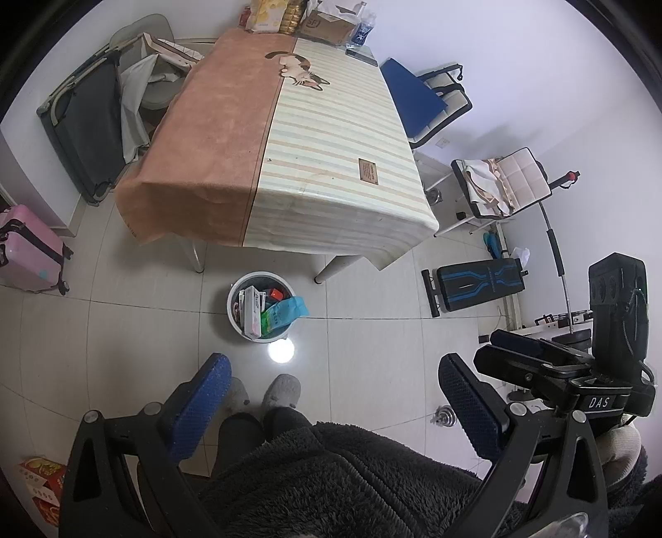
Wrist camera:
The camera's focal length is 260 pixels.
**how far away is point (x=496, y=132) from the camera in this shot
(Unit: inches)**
around 56.7 in

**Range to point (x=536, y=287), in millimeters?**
around 1646 mm

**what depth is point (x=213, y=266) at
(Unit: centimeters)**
around 105.8 cm

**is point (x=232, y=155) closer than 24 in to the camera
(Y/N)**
Y

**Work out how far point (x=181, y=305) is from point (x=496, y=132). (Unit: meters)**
around 2.361 m

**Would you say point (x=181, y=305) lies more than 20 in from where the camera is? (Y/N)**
Y

